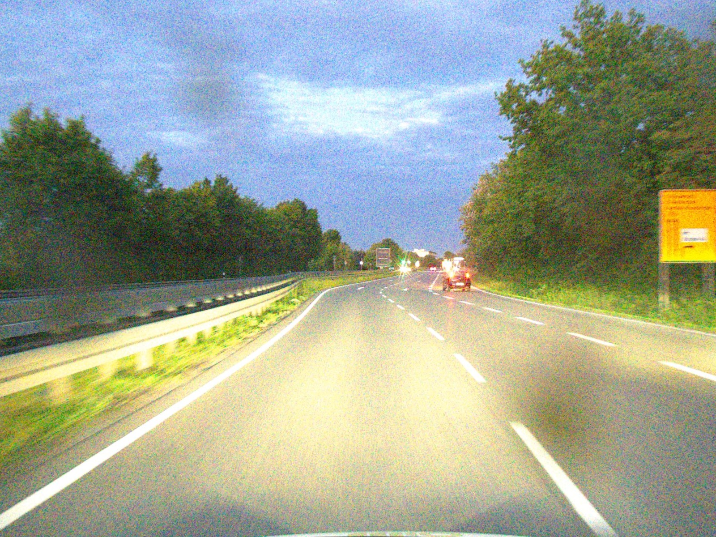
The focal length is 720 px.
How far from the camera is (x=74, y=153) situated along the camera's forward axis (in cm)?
4258

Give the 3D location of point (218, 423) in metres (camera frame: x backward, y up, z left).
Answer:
(-7.20, -1.46, 1.38)

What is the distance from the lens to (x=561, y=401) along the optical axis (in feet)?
29.2

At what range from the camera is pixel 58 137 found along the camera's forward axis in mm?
41644

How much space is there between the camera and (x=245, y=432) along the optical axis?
6.80 m

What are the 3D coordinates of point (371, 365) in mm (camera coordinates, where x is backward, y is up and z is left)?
(-11738, -1497, -212)

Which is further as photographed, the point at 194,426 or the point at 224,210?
the point at 224,210

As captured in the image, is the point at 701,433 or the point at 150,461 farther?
the point at 701,433

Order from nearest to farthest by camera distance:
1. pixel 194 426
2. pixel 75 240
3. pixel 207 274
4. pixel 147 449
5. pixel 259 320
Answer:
pixel 147 449 → pixel 194 426 → pixel 259 320 → pixel 75 240 → pixel 207 274

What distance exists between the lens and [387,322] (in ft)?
70.8

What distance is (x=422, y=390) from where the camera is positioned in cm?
939

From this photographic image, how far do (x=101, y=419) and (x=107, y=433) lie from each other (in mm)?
473

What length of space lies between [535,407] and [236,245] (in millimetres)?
72723

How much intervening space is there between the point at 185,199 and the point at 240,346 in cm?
5443

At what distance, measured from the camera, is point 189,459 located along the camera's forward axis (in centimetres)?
586

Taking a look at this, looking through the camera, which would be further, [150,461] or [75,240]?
[75,240]

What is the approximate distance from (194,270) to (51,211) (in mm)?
28634

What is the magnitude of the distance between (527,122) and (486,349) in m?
39.1

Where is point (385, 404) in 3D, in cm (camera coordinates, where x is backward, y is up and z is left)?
(-838, -150, -32)

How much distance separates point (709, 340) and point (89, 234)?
3648 cm

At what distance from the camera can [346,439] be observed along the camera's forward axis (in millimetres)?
6644

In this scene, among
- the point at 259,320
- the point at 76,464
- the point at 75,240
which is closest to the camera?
the point at 76,464

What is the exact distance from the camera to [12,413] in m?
7.27
